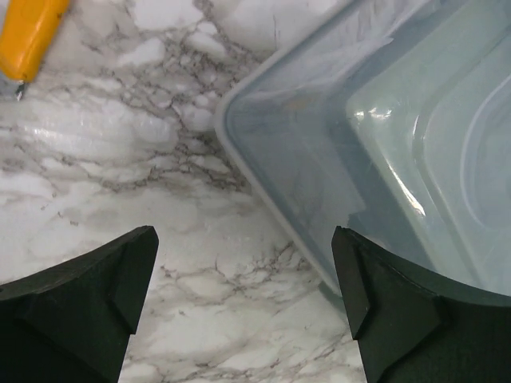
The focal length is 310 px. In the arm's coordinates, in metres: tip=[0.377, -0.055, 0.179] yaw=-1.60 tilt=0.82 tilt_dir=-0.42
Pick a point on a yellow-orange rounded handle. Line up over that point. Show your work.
Yellow-orange rounded handle: at (27, 35)
Where the gripper would land: (187, 194)
Error right in the image ≈ -0.113 m
Error up in the image ≈ 0.122 m
Image right, in the arm's axes = (cos(yaw), sin(yaw)) = (cos(-1.60), sin(-1.60)) = (-0.029, -1.000)
Image up, in the arm's axes = (-sin(yaw), cos(yaw)) = (1.000, -0.029)
Move = error right * image right + error up * image up = -0.113 * (-0.029, -1.000) + 0.122 * (1.000, -0.029) = (0.125, 0.109) m
New position = tip + move = (0.377, -0.055) + (0.125, 0.109) = (0.502, 0.054) m
Length of the move = sqrt(0.125^2 + 0.109^2) = 0.166 m
Lined up already (within 0.02 m)? 0.166 >= 0.02, so no
